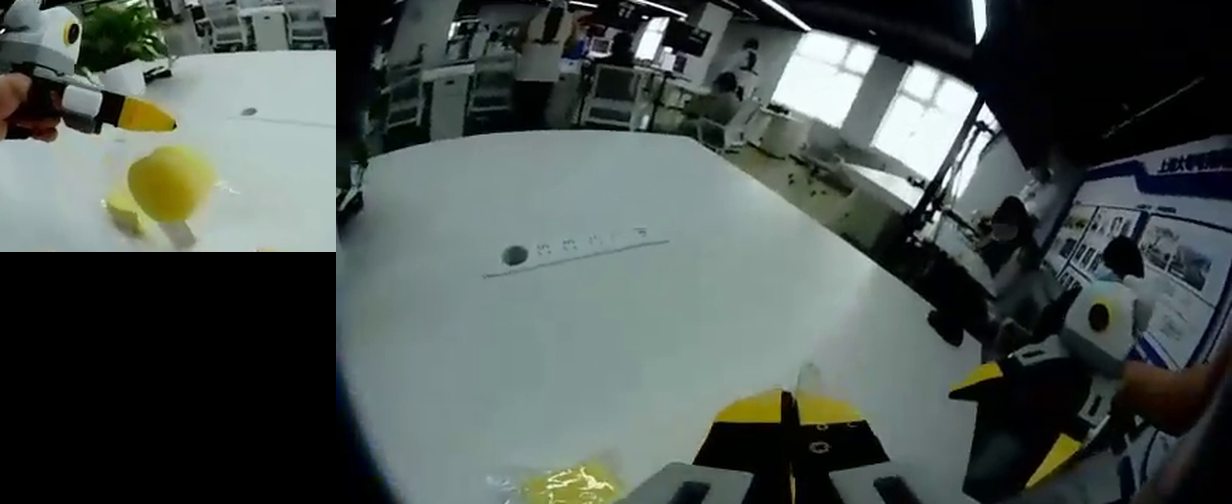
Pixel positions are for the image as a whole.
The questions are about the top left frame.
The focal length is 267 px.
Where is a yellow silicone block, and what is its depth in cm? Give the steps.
Position in the image: (171, 183)
Opposite edges: (149, 154), (194, 210)
Size in pixels = √((194 − 149)² + (210 − 154)²) = 72 px
True size ≈ 6.9 cm
Depth = focal length × true size ÷ size in pixels = 267 × 6.9 ÷ 72 = 25.6 cm
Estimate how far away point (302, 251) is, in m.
0.246
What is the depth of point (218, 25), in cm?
318.3
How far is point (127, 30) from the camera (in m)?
0.761
